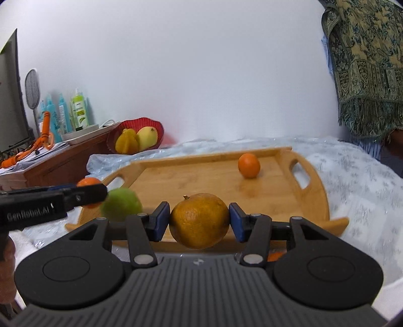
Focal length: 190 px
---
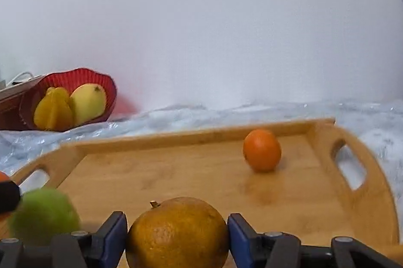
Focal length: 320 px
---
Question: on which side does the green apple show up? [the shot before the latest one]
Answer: left

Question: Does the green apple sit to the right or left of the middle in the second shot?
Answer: left

